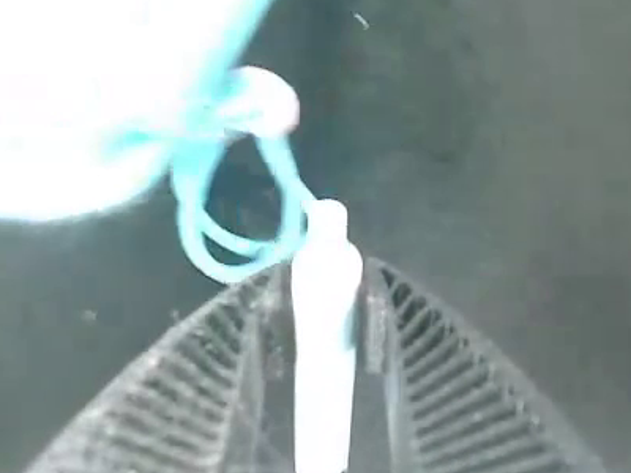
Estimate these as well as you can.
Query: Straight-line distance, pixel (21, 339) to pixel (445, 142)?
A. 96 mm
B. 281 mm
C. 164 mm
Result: C. 164 mm
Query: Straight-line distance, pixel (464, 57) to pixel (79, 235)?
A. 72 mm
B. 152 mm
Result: B. 152 mm
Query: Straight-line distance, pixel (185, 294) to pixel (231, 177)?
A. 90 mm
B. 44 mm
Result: B. 44 mm
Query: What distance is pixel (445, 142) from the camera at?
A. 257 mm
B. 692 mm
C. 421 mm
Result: A. 257 mm
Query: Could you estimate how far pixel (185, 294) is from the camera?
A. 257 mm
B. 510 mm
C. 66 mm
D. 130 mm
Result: A. 257 mm
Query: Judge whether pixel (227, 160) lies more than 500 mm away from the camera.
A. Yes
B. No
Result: B. No
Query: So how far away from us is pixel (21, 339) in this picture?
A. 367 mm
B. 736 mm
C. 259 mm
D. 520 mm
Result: C. 259 mm
